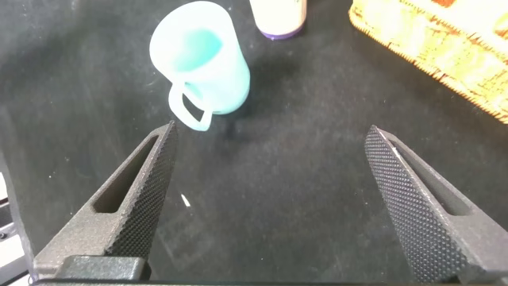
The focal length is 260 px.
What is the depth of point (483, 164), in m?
0.22
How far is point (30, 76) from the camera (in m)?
0.41
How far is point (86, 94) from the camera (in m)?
0.36
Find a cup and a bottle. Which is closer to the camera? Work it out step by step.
Cup: at (196, 56), depth ~ 25.4 cm
Bottle: at (279, 14), depth ~ 28.4 cm
Depths: 25.4 < 28.4
Answer: cup
